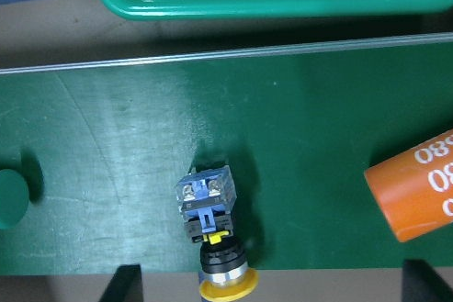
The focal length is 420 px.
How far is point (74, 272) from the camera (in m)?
0.305
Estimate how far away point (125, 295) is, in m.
0.124
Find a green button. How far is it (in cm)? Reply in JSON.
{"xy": [6, 195], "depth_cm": 27.4}
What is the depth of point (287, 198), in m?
0.279
